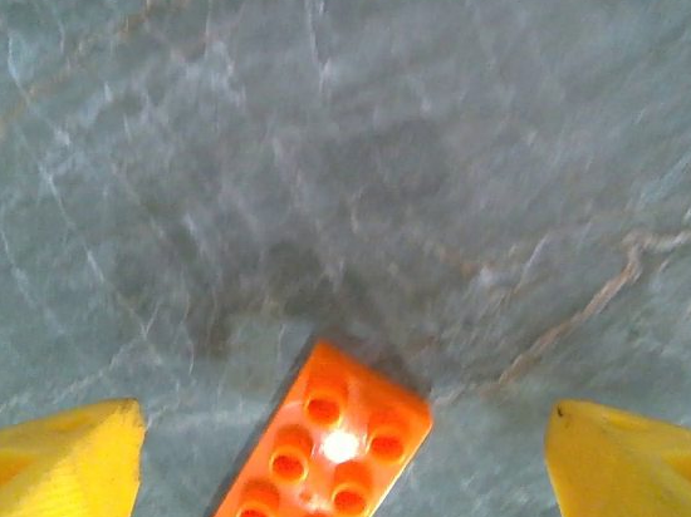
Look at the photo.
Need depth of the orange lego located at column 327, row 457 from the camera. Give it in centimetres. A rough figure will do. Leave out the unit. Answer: 11
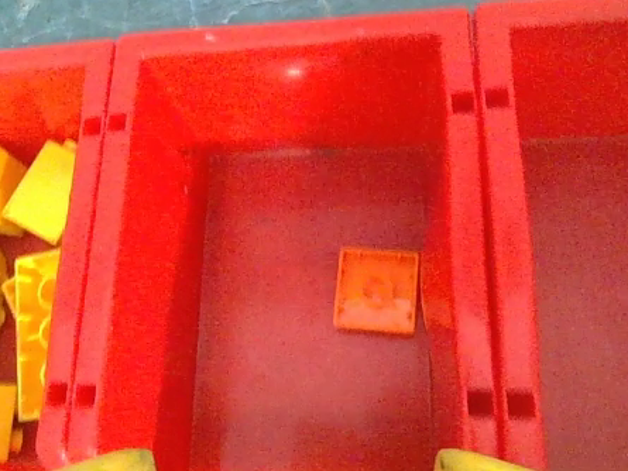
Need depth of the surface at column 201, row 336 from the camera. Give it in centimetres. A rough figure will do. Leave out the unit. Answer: 24
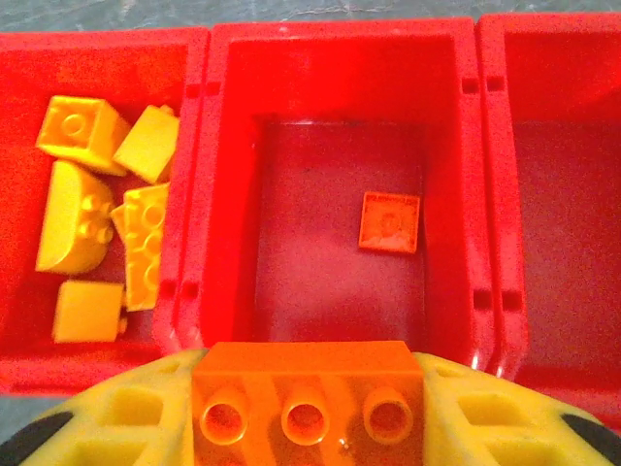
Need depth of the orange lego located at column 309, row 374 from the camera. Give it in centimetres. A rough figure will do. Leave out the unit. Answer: 7
